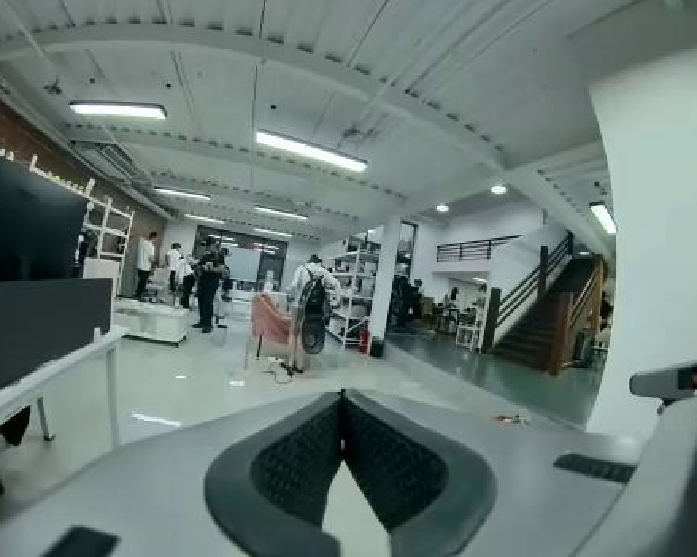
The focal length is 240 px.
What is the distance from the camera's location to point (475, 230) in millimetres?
6704

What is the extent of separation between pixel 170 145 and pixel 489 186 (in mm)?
4414

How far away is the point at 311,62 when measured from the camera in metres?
1.426

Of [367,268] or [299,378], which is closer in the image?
[299,378]

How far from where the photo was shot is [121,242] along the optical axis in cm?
389.2

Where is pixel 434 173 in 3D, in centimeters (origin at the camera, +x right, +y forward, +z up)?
(122.1, 314.1, 147.9)

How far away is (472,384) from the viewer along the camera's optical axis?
7.968 feet

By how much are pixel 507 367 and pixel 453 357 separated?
0.884 metres

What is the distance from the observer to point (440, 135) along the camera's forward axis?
6.475ft

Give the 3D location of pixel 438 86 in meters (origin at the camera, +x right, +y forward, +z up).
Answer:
(0.765, 1.608, 1.587)

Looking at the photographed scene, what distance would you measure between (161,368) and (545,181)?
16.368 feet

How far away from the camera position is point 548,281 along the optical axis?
205.66 inches

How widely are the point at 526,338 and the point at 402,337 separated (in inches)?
97.53

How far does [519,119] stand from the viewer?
1706 millimetres

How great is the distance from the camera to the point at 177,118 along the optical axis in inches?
89.27

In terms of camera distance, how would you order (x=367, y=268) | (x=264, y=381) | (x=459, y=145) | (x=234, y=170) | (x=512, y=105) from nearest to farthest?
1. (x=512, y=105)
2. (x=459, y=145)
3. (x=264, y=381)
4. (x=234, y=170)
5. (x=367, y=268)

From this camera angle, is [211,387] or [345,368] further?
[345,368]

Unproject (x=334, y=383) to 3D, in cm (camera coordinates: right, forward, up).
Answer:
(-16.3, 271.6, -125.0)

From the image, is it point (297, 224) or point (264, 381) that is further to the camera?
point (297, 224)

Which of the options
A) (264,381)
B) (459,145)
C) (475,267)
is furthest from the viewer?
(475,267)

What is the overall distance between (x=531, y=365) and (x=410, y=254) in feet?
13.290

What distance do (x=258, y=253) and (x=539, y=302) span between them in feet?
21.655

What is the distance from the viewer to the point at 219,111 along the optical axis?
2.210 metres
